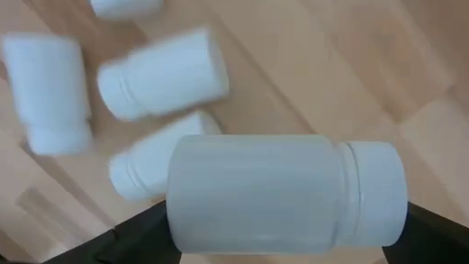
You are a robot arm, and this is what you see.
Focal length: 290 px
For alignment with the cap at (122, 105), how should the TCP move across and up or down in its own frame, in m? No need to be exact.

0.09 meters to the left, 0.02 meters up

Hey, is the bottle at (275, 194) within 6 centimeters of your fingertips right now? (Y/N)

Y

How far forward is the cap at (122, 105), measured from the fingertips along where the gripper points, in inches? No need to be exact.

3 inches

